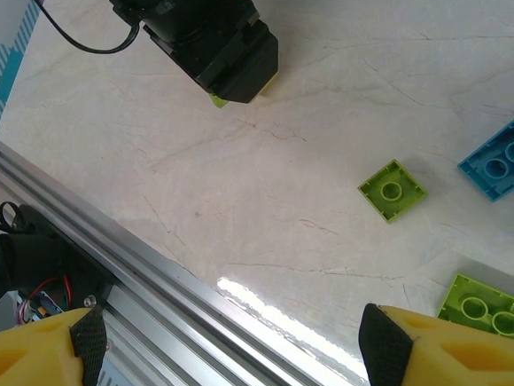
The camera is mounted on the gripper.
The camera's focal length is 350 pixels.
Operator: In Hebrew reading order, which of the small square green brick located at (392, 190) or the larger green brick located at (483, 307) would be read first?
Robot: the larger green brick
Operator: If the gripper were lined up over the small square green brick located at (392, 190) but meant to reach the blue brick located at (492, 161), which way should it shift in the image, left or right?
Robot: right
Operator: If the camera were level and pointing due south, would the blue brick located at (492, 161) be toward the west or east?
Robot: west
Operator: Numbering the items starting from the image's right edge, which gets number 1, the metal rail located at (169, 309) or the larger green brick located at (483, 307)?
Robot: the larger green brick
Operator: With a depth crop keeping only points farther than some threshold, which of the metal rail located at (169, 309) or the larger green brick located at (483, 307) could be kept while the other is removed?
Robot: the metal rail
Operator: Making a collage where they overlap and the real depth order is kept, which of the metal rail located at (169, 309) or the blue brick located at (492, 161) goes behind?
Robot: the metal rail
